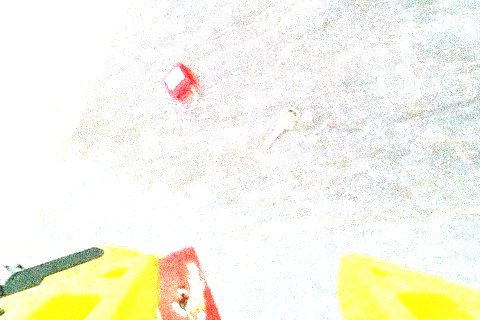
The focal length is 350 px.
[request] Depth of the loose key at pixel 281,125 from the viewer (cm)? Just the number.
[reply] 37.6
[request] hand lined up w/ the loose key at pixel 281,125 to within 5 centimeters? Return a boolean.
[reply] False
